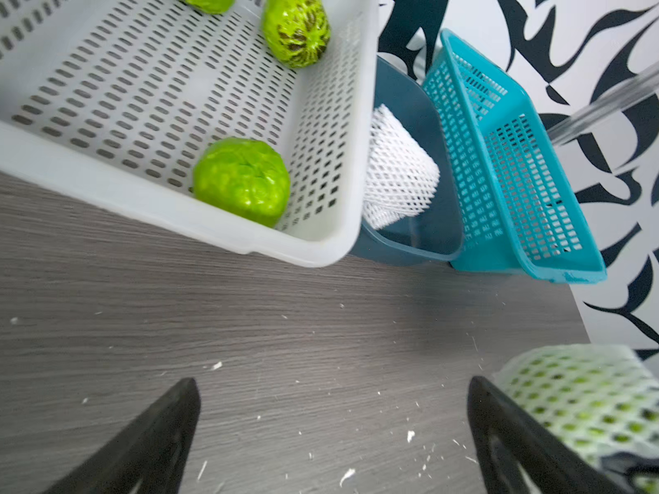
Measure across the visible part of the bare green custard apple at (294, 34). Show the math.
True span ≈ 7.4 cm
Edge pixels: (263, 34), (330, 34)
Span in pixels = 330 - 263 = 67 px
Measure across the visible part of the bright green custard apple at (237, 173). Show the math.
True span ≈ 6.5 cm
Edge pixels: (200, 159), (289, 193)
Span in pixels = √((289 - 200)² + (193 - 159)²) = 95 px
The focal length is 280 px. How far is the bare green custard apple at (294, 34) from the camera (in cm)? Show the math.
Distance from the camera = focal length · true span / span in pixels = 280 · 7.4 / 67 = 30.9 cm
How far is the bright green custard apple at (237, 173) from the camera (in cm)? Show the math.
Distance from the camera = focal length · true span / span in pixels = 280 · 6.5 / 95 = 19.2 cm
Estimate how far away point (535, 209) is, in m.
0.484
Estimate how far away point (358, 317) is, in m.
0.280
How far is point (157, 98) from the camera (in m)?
0.243
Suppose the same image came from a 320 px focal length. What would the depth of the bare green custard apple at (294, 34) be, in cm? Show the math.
Distance from the camera = focal length · true span / span in pixels = 320 · 7.4 / 67 = 35.3 cm
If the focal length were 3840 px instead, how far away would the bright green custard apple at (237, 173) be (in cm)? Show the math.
Distance from the camera = focal length · true span / span in pixels = 3840 · 6.5 / 95 = 262.7 cm
